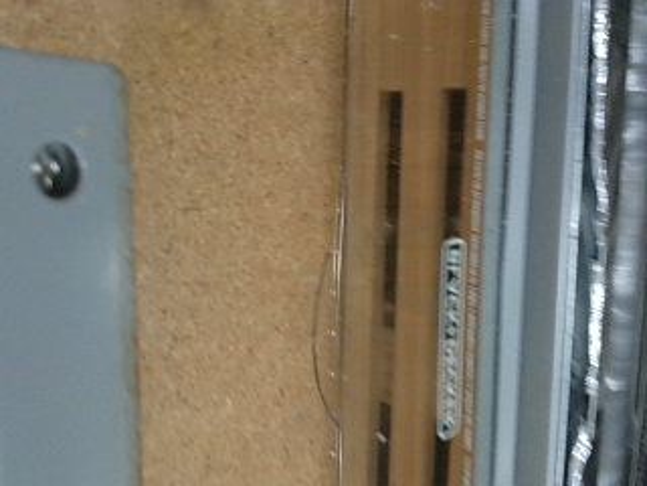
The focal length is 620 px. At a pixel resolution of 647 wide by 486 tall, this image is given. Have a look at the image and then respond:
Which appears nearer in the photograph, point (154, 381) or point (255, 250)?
point (154, 381)

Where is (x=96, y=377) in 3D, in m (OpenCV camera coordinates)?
(-0.032, 0.018, 0.084)

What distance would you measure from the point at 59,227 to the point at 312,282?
155 millimetres

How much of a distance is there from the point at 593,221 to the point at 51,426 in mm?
183

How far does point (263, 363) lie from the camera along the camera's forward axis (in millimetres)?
213

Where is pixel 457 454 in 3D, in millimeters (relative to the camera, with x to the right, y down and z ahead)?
(40, 68, 198)

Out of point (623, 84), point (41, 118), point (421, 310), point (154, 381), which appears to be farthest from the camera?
point (623, 84)

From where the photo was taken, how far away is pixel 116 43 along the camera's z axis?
155 millimetres

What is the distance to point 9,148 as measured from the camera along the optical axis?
73 millimetres

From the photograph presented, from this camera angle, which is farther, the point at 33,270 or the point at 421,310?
the point at 421,310

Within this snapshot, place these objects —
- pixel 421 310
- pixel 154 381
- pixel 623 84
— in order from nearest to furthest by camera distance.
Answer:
pixel 154 381 < pixel 421 310 < pixel 623 84

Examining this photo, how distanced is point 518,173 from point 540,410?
83mm

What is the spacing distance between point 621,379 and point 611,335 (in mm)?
25

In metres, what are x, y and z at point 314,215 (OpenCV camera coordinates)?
(-0.007, -0.009, 0.228)

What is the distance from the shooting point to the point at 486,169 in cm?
19.1

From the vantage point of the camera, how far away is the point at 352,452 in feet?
0.827

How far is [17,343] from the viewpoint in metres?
0.076

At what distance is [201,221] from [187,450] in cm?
6.9

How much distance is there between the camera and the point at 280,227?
0.212 meters

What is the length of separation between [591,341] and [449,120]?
3.64 inches

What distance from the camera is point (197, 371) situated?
0.615 feet

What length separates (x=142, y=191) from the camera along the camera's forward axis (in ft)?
0.542

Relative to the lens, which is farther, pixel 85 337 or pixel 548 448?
pixel 548 448
